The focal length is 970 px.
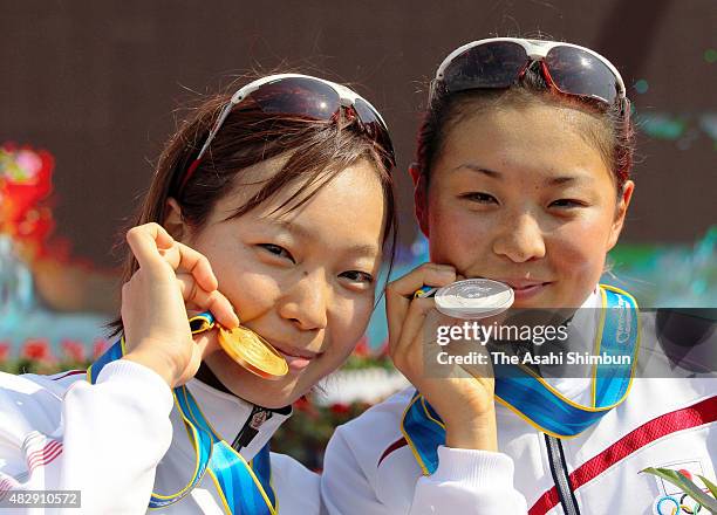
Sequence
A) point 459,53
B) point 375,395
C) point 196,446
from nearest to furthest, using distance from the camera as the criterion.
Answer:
1. point 196,446
2. point 459,53
3. point 375,395

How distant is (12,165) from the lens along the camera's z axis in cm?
735

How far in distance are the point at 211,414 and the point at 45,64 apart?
5.27 meters

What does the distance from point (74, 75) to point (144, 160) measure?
84 centimetres

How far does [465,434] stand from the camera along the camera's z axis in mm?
2686

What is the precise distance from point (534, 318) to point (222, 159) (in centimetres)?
104

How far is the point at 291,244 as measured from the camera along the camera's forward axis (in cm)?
264

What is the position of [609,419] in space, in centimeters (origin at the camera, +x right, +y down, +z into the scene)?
(74, 48, 287)

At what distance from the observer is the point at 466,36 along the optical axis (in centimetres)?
697

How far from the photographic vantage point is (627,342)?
3016 mm

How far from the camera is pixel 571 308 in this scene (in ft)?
9.61

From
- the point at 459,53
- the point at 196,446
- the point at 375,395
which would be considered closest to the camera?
the point at 196,446

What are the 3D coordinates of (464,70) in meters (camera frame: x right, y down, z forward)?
(0.33, -0.59, 3.08)

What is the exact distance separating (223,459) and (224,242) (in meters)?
0.60

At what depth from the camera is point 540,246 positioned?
2.75 metres

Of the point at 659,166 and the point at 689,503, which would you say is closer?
the point at 689,503

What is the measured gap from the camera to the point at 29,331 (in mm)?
7480

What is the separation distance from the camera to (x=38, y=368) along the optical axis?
5.83 metres

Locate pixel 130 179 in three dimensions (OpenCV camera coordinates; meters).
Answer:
(-1.71, -0.58, 7.30)

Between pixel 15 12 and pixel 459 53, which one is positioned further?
pixel 15 12

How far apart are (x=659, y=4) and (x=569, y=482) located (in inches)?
220

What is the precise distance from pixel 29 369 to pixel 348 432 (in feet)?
11.0

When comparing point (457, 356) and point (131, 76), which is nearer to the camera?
point (457, 356)
